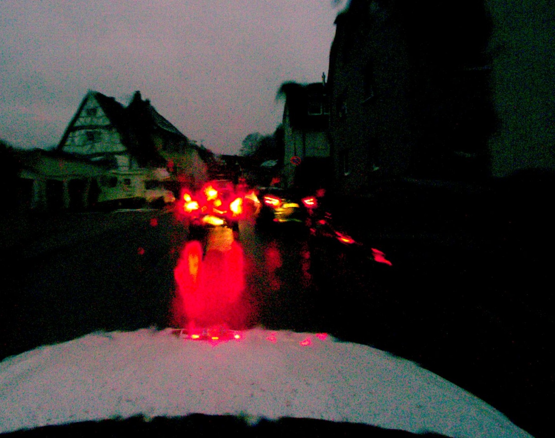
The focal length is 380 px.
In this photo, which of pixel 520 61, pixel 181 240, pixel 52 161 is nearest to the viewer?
pixel 520 61

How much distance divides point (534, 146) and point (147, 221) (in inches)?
518

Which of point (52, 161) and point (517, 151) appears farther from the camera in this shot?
point (52, 161)

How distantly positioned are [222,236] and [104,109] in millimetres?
27479

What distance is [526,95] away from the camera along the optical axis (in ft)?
22.1

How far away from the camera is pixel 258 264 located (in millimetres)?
7657

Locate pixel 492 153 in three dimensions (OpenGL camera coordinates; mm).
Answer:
(3589, 1162, -7532)

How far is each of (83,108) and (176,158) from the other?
14316mm

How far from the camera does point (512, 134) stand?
7.07m

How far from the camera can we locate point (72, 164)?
966 inches

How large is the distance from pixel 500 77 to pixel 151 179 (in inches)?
966

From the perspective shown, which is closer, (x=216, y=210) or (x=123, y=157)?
(x=216, y=210)

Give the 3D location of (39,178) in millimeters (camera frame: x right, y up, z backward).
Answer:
(-14402, 2269, -20342)

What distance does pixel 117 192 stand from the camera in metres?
27.7

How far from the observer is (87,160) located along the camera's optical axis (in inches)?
1059

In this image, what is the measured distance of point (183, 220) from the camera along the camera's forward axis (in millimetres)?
11581

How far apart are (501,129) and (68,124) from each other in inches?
1395

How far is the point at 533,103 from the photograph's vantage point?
6.60 m

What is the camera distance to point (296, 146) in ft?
108

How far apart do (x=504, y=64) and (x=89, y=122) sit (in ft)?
112

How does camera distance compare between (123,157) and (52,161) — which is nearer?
(52,161)

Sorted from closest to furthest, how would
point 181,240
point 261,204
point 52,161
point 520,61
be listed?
point 520,61 → point 181,240 → point 261,204 → point 52,161

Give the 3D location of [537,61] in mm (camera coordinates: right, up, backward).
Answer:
(3747, 2358, -6487)
